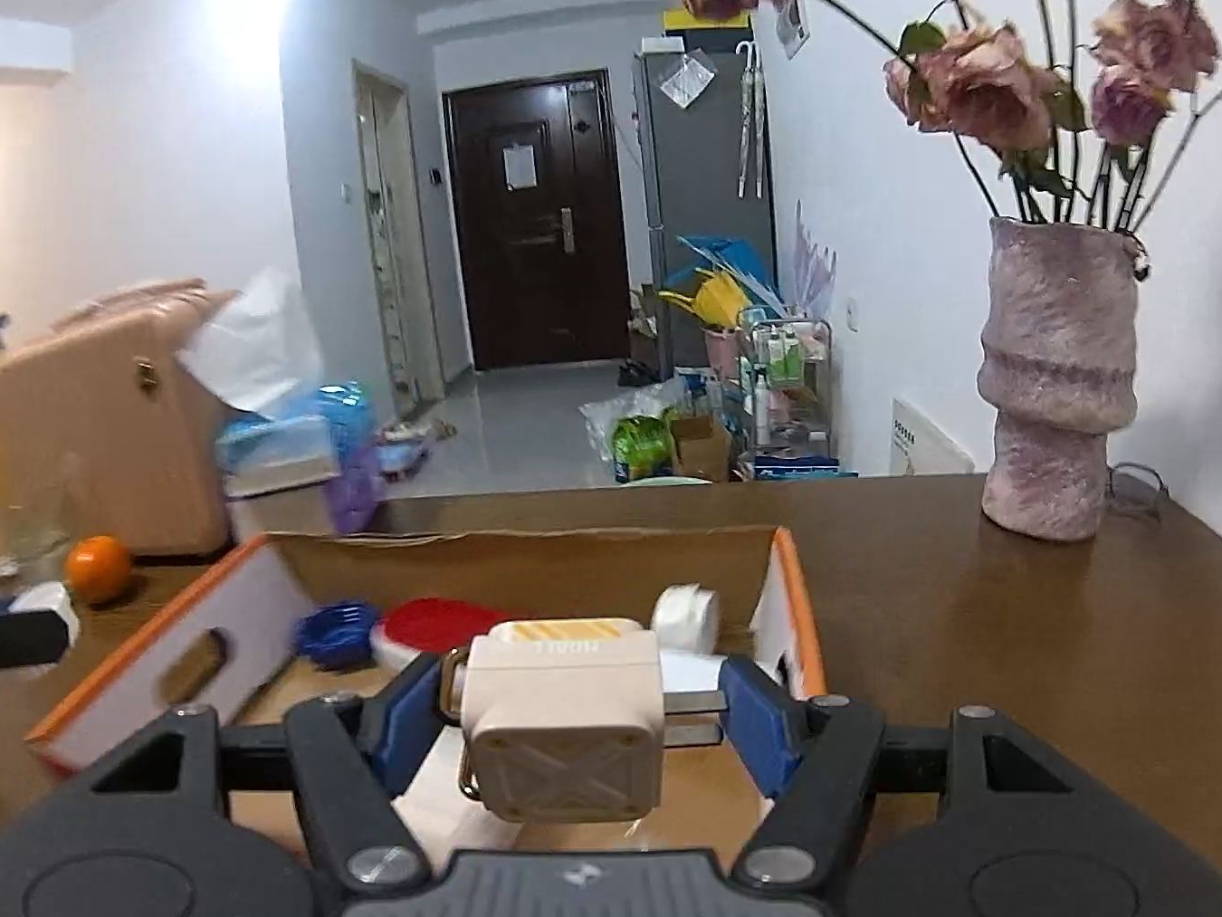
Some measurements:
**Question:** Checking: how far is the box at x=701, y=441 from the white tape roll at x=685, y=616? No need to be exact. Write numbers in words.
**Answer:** two hundred three centimetres

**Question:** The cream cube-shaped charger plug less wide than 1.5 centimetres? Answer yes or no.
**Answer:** no

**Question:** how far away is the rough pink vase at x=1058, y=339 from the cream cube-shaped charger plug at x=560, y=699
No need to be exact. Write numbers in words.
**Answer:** forty-three centimetres

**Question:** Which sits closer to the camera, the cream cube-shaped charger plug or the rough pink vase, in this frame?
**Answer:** the cream cube-shaped charger plug

